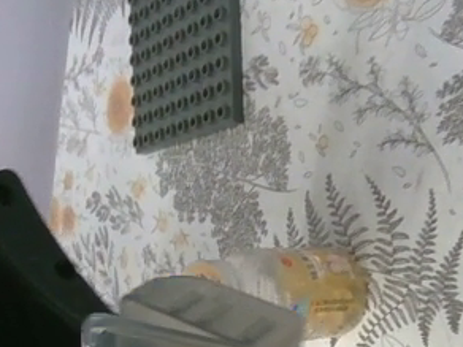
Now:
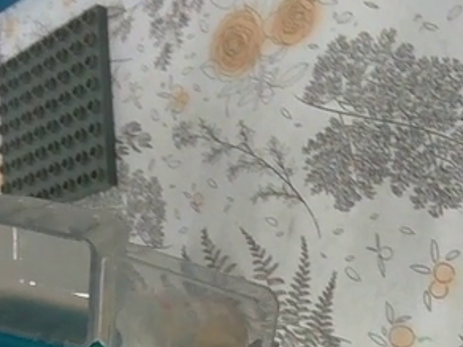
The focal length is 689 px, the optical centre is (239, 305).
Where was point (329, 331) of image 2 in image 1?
[453, 295]
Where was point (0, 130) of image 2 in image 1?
[132, 61]
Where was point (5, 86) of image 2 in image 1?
[137, 15]
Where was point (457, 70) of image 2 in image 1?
out of view
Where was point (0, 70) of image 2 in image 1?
out of view
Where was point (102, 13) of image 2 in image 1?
out of view
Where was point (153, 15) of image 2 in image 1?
out of view
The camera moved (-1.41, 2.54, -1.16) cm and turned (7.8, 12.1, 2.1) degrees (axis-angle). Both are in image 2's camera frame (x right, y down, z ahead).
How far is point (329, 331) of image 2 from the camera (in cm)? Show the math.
Match in image 1: (453, 295)
Lens distortion: small
With the camera's turn undone = (453, 295) rotated by (-7.8, -12.1, -2.1) degrees = (303, 383)
Shift in y = 383 - 331 = 52 px
Pixels from centre = 383 - 305 = 78 px
Depth = (focal length · move down - pixels from centre · move ahead) / shift = (689 · 2.54 - 78 · (-1.16)) / 52 = (1750.06 - (-90.48)) / 52 = 1840.54 / 52 = 35.4 cm
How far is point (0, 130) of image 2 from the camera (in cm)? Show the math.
Match in image 1: (132, 61)
Lens distortion: small
With the camera's turn undone = (132, 61) rotated by (-7.8, -12.1, -2.1) degrees = (-25, 159)
Shift in y = 159 - 130 = 29 px
Pixels from centre = 159 - 305 = -146 px
Depth = (focal length · move down - pixels from centre · move ahead) / shift = (689 · 2.54 - (-146) · (-1.16)) / 29 = (1750.06 - 169.36) / 29 = 1580.7 / 29 = 54.5 cm
